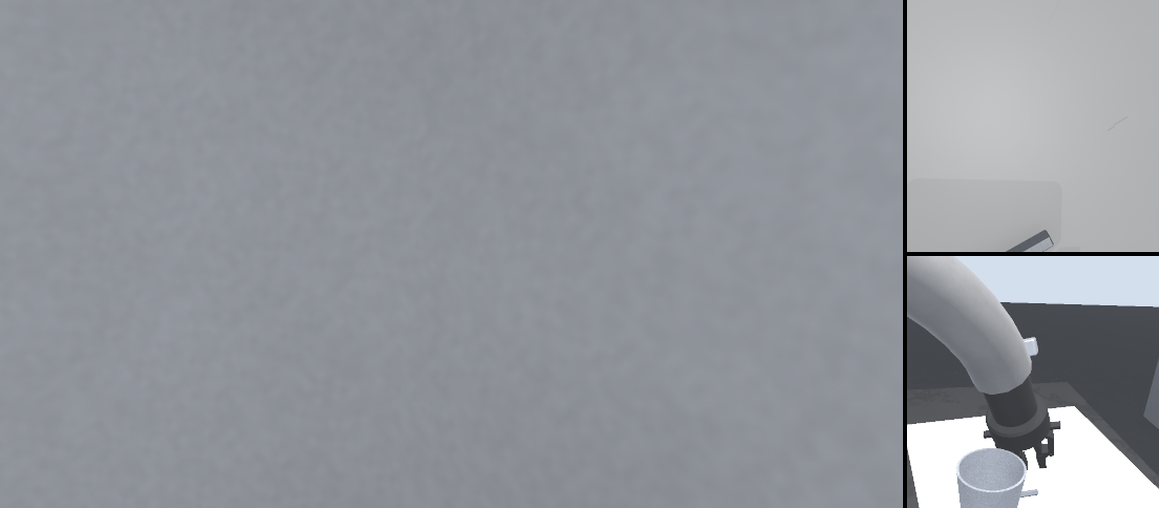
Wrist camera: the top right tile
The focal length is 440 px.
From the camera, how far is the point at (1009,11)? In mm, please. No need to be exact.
Roughly 183 mm.
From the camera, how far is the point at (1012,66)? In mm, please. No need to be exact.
Roughly 186 mm.
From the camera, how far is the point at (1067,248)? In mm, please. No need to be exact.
Roughly 203 mm.
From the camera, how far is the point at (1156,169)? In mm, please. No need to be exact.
Roughly 209 mm.
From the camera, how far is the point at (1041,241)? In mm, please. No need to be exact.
Roughly 191 mm.
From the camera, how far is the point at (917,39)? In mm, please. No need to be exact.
Roughly 176 mm.
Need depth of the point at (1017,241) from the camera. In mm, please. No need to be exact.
Roughly 196 mm.
